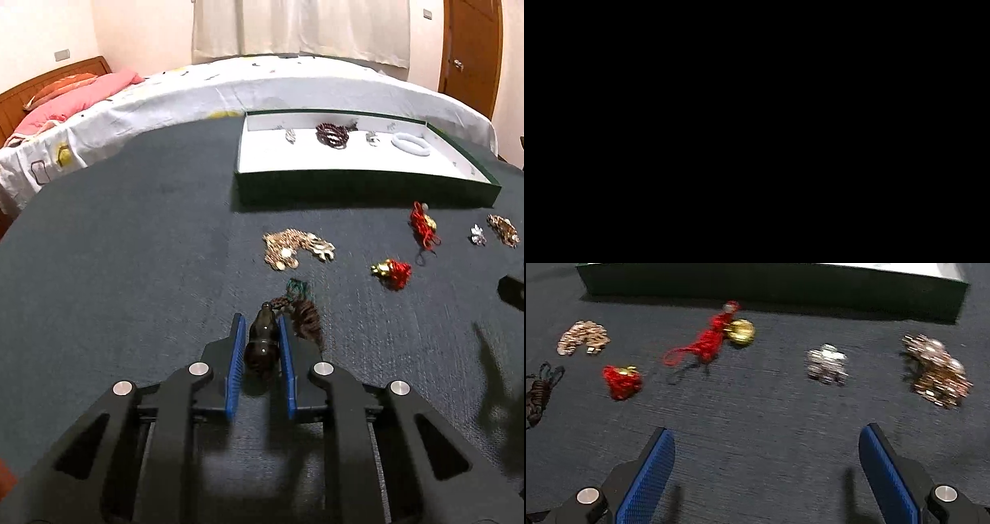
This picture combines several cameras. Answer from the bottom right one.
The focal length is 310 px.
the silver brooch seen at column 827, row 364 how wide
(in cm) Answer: Around 2.3 centimetres
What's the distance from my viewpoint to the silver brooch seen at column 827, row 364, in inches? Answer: Around 6.6 inches
